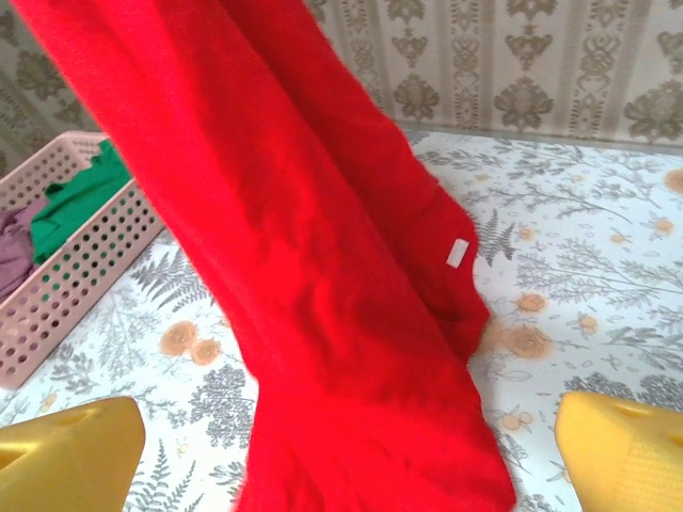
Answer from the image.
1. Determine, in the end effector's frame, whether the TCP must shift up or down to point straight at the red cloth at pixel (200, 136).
up
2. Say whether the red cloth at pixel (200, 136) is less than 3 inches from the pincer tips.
no
